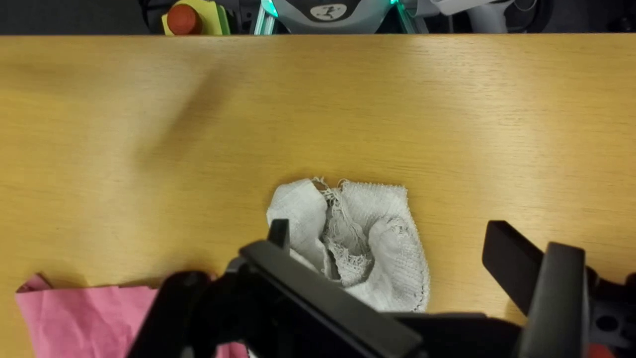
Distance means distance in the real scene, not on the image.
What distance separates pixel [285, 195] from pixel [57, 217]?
30.9 centimetres

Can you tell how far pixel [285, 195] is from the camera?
40.2 centimetres

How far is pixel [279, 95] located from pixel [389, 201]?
17.0 centimetres

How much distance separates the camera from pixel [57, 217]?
46.9 centimetres

